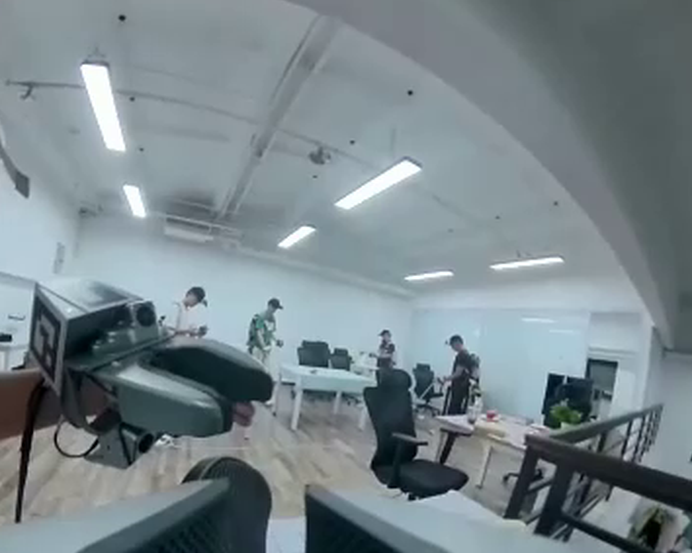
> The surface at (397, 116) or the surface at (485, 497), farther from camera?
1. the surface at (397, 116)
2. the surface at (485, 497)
1
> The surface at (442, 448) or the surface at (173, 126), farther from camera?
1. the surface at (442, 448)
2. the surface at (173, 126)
2
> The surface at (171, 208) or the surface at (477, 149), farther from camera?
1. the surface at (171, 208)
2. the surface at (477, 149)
1
